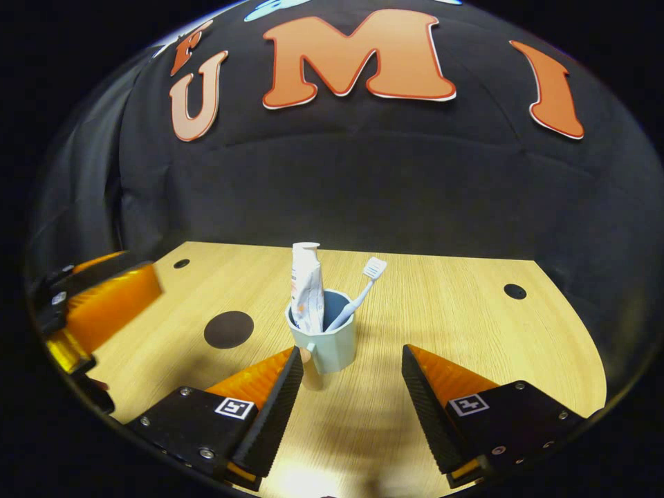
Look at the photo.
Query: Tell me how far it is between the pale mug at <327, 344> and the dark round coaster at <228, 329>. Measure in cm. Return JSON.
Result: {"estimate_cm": 20.7}
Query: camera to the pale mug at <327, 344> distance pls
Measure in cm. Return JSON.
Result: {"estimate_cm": 21.5}
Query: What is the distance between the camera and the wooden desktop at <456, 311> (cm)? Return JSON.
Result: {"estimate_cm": 33.3}
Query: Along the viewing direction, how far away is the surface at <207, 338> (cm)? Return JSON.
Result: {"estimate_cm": 30.1}
